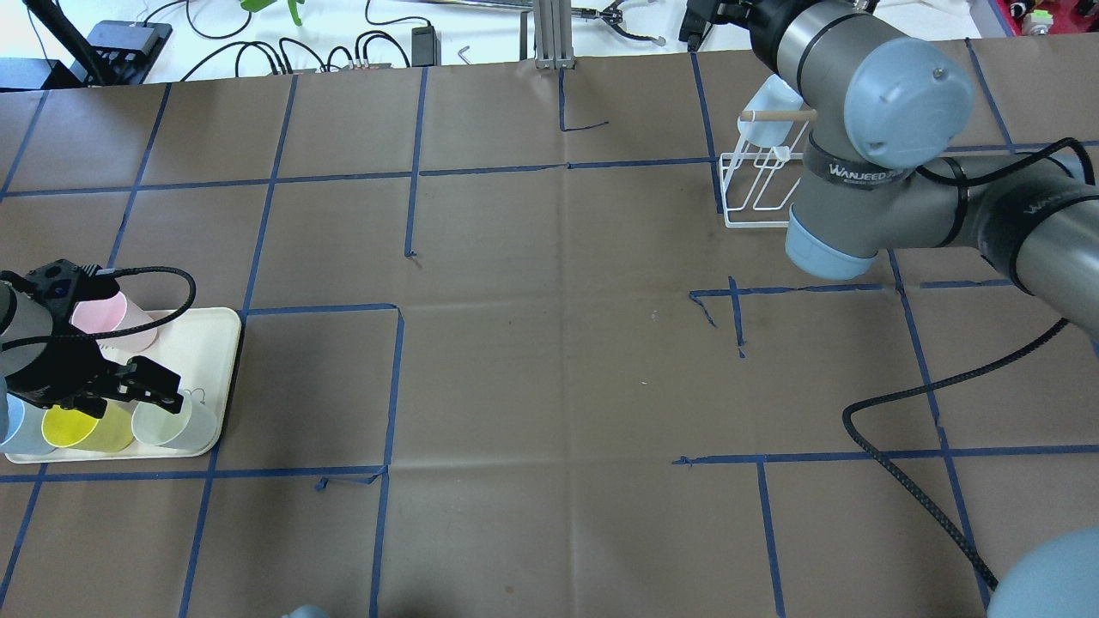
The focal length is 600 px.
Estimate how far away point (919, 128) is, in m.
0.398
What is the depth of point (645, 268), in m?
0.901
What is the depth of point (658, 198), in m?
0.946
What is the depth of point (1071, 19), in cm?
113.0
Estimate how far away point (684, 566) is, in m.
0.729
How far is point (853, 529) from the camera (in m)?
0.739
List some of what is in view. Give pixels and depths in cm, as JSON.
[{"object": "grey claw tool", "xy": [612, 15], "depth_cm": 121.4}, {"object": "aluminium frame post", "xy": [553, 19], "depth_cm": 97.5}, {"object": "black power adapter", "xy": [426, 47], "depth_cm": 120.2}]
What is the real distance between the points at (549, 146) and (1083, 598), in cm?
90.2
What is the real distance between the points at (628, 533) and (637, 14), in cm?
100.8
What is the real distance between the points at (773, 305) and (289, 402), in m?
0.701
